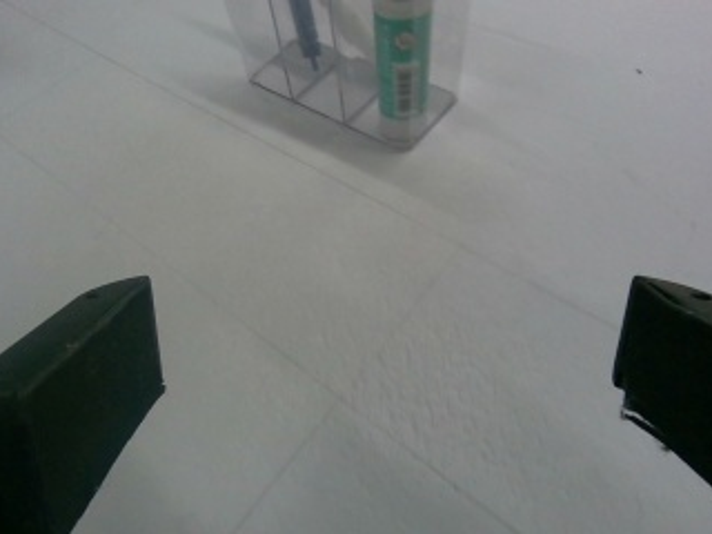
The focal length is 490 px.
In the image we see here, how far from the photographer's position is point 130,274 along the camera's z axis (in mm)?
241

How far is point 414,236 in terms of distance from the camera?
24.0 centimetres

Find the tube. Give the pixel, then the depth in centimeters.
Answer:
(399, 61), 22.3 centimeters

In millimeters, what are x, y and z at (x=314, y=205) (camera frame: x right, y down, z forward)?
(-22, -32, 255)

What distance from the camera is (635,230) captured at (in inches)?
9.10

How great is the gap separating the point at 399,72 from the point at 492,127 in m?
0.07

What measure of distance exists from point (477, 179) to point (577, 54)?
0.403ft

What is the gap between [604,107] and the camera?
0.908 ft

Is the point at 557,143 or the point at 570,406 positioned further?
the point at 557,143

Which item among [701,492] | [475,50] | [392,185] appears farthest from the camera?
[475,50]

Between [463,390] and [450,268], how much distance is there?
58mm

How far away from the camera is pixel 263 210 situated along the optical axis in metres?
0.26

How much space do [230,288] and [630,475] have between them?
18.2cm

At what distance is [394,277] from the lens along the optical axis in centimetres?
22.8

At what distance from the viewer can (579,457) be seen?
181 mm

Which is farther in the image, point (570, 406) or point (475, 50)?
point (475, 50)

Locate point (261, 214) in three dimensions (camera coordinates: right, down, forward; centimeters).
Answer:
(-5.0, -2.8, 25.5)

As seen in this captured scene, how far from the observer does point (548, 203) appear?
244 millimetres
